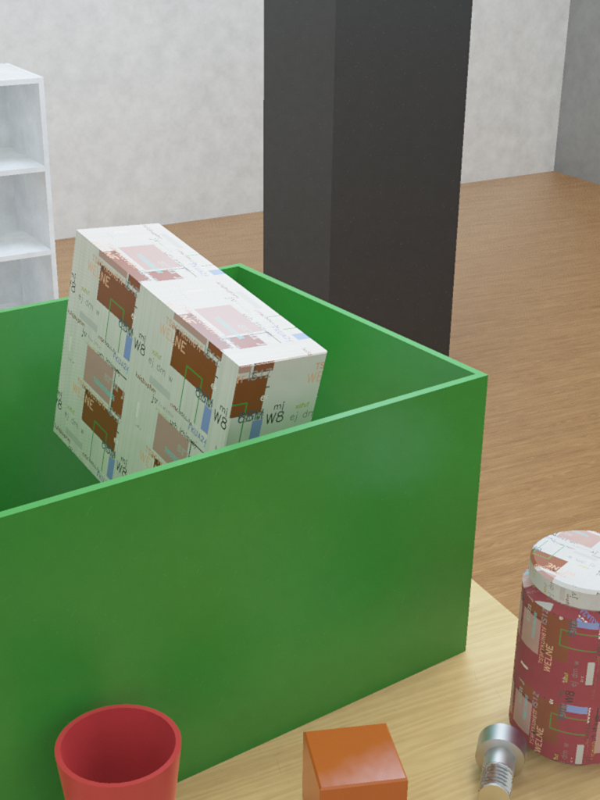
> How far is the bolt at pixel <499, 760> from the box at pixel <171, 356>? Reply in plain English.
The estimated distance from the box at pixel <171, 356> to the bolt at pixel <499, 760> is 0.324 m.
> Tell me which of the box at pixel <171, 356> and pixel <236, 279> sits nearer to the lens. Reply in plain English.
Comparing the box at pixel <171, 356> and pixel <236, 279>, the smaller distance from the camera belongs to the box at pixel <171, 356>.
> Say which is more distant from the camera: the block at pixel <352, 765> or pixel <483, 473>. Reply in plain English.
Of the block at pixel <352, 765> and pixel <483, 473>, the one sitting further away is pixel <483, 473>.
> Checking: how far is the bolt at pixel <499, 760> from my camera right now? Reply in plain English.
From the lens, the bolt at pixel <499, 760> is about 0.742 m away.
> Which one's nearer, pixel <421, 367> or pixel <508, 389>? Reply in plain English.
Weighing pixel <421, 367> against pixel <508, 389> for camera distance, the nearer is pixel <421, 367>.
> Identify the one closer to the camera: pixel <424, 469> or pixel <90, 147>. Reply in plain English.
Of pixel <424, 469> and pixel <90, 147>, the lower depth value goes to pixel <424, 469>.
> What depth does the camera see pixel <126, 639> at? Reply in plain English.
Relative to the camera, pixel <126, 639> sits at a depth of 0.692 m.
